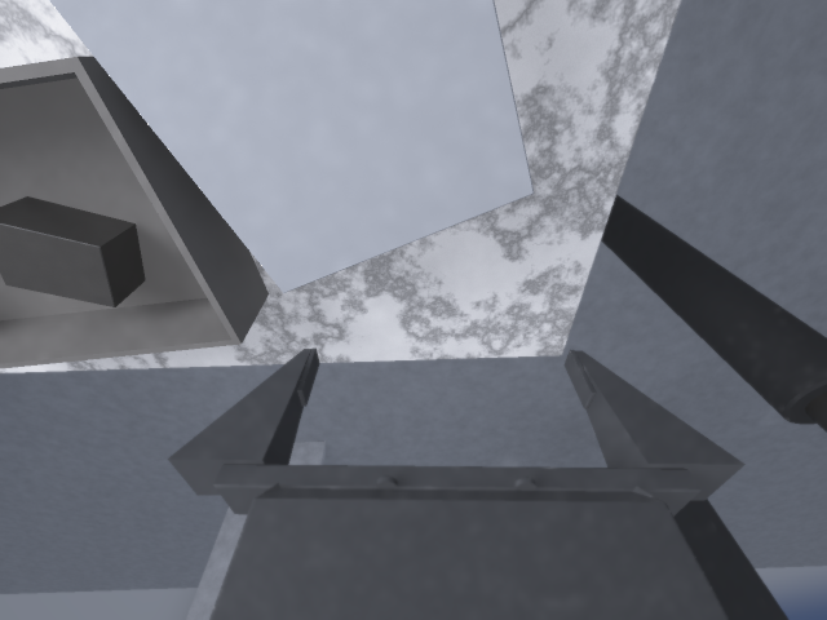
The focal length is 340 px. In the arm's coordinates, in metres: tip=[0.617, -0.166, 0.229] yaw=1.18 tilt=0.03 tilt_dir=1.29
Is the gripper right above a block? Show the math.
Block: at (69, 252)
Where the gripper would land: (423, 209)
Offset right in the image ≈ -0.232 m
Offset up in the image ≈ -0.011 m
Image right, in the arm's axes = (cos(yaw), sin(yaw)) = (cos(1.18), sin(1.18)) = (0.381, 0.925)
Image up, in the arm's axes = (-sin(yaw), cos(yaw)) = (-0.925, 0.381)
Move = offset right × image right + offset up × image up = -0.232 × (0.381, 0.925) + (-0.011) × (-0.925, 0.381) = (-0.078, -0.219) m
Target = tip + move = (0.617, -0.166) + (-0.078, -0.219) = (0.539, -0.385) m
Distance to move = √((-0.078)² + (-0.219)²) = 0.232 m
Lined up (within 0.02 m)? 0.232 ≥ 0.02, so no
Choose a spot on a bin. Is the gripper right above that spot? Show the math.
Bin: at (100, 181)
Where the gripper would land: (423, 209)
Offset right in the image ≈ -0.220 m
Offset up in the image ≈ 0.022 m
Image right, in the arm's axes = (cos(yaw), sin(yaw)) = (cos(1.18), sin(1.18)) = (0.381, 0.925)
Image up, in the arm's axes = (-sin(yaw), cos(yaw)) = (-0.925, 0.381)
Move = offset right × image right + offset up × image up = -0.220 × (0.381, 0.925) + 0.022 × (-0.925, 0.381) = (-0.104, -0.195) m
Target = tip + move = (0.617, -0.166) + (-0.104, -0.195) = (0.513, -0.361) m
Distance to move = √((-0.104)² + (-0.195)²) = 0.221 m
Lined up (within 0.02 m)? 0.221 ≥ 0.02, so no
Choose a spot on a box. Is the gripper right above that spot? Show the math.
Box: at (322, 116)
Where the gripper would land: (423, 209)
Offset right in the image ≈ -0.052 m
Offset up in the image ≈ 0.068 m
Image right, in the arm's axes = (cos(yaw), sin(yaw)) = (cos(1.18), sin(1.18)) = (0.381, 0.925)
Image up, in the arm's axes = (-sin(yaw), cos(yaw)) = (-0.925, 0.381)
Move = offset right × image right + offset up × image up = -0.052 × (0.381, 0.925) + 0.068 × (-0.925, 0.381) = (-0.083, -0.022) m
Target = tip + move = (0.617, -0.166) + (-0.083, -0.022) = (0.534, -0.188) m
Distance to move = √((-0.083)² + (-0.022)²) = 0.086 m
Lined up (within 0.02 m)? 0.086 ≥ 0.02, so no
